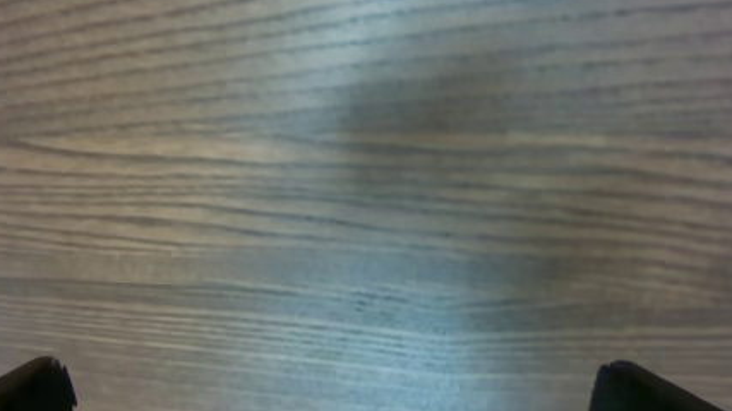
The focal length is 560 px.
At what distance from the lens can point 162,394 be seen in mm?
286

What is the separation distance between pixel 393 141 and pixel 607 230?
94 mm

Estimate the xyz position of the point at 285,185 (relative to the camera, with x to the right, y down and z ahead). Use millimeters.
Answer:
(-36, -9, 242)

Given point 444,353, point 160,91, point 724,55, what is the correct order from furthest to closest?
point 444,353, point 160,91, point 724,55

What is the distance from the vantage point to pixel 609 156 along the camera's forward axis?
22.2 centimetres

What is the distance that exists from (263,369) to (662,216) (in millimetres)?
190

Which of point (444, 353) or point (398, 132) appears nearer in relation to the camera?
point (398, 132)

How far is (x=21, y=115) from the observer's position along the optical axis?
0.813 feet

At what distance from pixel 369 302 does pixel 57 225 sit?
6.16 inches

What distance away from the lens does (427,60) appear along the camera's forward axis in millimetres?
219

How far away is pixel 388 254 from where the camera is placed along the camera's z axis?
24.6 centimetres

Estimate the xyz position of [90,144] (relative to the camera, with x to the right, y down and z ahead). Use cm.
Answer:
(-12.8, -2.8, 24.8)

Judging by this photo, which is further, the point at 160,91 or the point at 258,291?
the point at 258,291

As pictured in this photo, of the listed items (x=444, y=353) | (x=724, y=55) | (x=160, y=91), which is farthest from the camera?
(x=444, y=353)

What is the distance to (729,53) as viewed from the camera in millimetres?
206

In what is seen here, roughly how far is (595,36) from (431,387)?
16.7 centimetres

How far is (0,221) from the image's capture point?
26.7 centimetres

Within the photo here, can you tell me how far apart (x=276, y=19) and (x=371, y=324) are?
140 mm

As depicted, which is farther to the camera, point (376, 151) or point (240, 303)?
point (240, 303)

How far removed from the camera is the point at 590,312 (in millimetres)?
243

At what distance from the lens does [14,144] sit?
0.253 m

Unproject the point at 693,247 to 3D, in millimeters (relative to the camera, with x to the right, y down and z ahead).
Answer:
(130, 17, 229)

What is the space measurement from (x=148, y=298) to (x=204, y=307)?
0.029 metres
